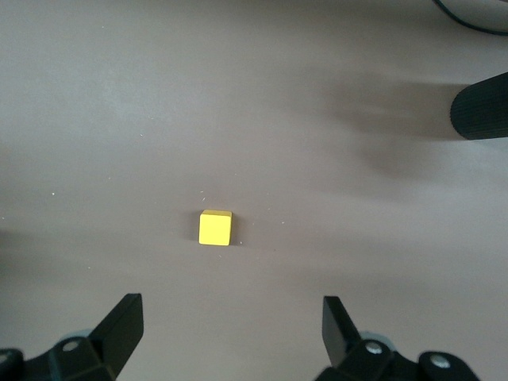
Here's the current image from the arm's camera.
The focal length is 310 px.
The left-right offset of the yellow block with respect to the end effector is 0.052 m left.
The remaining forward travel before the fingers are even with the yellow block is 0.326 m.
